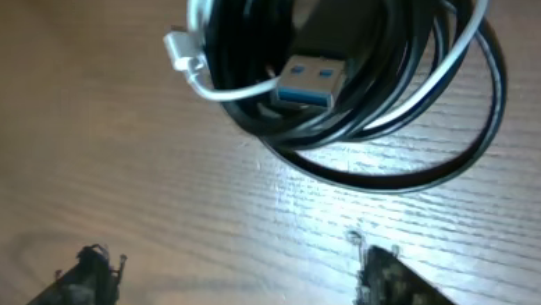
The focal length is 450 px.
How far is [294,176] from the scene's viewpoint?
0.705 ft

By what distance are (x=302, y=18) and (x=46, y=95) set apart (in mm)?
162

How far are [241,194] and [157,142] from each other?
0.171 ft

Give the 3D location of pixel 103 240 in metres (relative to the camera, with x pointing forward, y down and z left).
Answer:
(0.280, 0.055, 0.106)

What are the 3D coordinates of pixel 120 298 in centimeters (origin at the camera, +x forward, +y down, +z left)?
(29.5, 9.7, 10.0)

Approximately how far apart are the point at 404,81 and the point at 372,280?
8.2 cm

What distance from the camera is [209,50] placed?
166 mm

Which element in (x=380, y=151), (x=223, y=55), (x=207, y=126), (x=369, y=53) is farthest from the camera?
(x=207, y=126)

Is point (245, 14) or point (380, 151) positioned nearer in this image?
point (245, 14)

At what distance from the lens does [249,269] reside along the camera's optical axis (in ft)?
0.809

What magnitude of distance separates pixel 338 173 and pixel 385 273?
0.397 feet

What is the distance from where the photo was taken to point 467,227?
196mm

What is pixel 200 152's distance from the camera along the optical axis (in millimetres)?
228

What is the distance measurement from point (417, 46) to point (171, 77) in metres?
0.117

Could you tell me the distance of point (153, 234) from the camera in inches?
10.32

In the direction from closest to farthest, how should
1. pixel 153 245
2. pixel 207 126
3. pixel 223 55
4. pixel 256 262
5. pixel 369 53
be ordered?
pixel 369 53 → pixel 223 55 → pixel 207 126 → pixel 256 262 → pixel 153 245

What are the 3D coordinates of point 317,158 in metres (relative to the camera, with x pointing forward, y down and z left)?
(0.207, 0.002, -0.021)

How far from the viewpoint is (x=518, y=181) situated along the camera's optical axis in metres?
0.183

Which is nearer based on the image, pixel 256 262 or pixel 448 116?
pixel 448 116

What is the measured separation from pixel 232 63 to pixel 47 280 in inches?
9.66

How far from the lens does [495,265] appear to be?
0.199 meters

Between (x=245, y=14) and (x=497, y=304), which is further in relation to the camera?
(x=497, y=304)

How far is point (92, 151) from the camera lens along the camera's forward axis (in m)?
0.254
